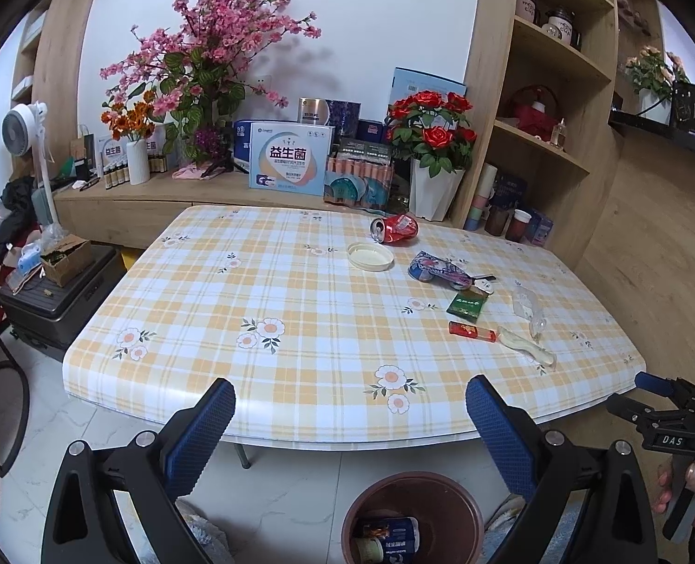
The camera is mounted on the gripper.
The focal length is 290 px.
- farthest of the spot at pixel (258, 500) and the spot at pixel (135, 131): the spot at pixel (135, 131)
- farther one between the spot at pixel (506, 470) and the spot at pixel (313, 74): the spot at pixel (313, 74)
- the spot at pixel (327, 519) vs the spot at pixel (144, 142) nearer: the spot at pixel (327, 519)
- depth at the spot at pixel (476, 200): 828 millimetres
